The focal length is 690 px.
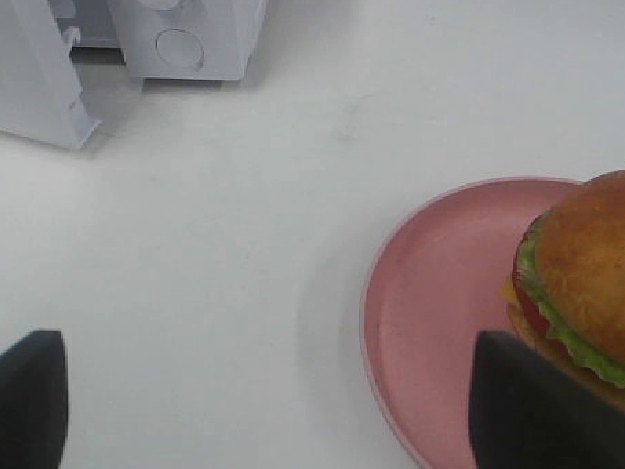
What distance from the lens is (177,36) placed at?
1.613 feet

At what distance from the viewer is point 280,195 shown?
468 mm

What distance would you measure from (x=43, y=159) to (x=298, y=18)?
0.25 metres

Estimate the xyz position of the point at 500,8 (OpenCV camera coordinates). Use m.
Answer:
(0.158, -0.191, 0.589)

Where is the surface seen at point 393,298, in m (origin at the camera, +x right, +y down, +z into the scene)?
(0.046, 0.036, 0.397)

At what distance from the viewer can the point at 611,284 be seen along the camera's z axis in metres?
0.30

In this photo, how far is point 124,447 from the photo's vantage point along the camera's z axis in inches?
14.37

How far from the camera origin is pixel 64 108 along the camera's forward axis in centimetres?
45.6

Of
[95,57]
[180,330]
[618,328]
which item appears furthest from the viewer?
[95,57]

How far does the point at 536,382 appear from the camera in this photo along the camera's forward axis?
4.01 inches

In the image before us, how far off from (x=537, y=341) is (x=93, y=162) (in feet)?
1.06

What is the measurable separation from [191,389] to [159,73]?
0.844 feet

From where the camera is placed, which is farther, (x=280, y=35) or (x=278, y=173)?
(x=280, y=35)

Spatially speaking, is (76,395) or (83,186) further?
(83,186)

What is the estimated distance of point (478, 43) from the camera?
1.839 feet

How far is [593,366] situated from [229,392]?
7.21 inches

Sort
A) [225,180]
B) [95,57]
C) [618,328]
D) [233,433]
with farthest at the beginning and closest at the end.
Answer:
[95,57] > [225,180] > [233,433] > [618,328]

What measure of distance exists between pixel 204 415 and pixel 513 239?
0.680 feet

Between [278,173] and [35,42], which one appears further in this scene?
[278,173]

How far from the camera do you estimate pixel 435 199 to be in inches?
16.65

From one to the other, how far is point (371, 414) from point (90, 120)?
29.1 cm

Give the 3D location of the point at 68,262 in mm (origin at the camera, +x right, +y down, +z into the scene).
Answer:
(-158, 18, 439)

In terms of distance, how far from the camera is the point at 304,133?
0.50m
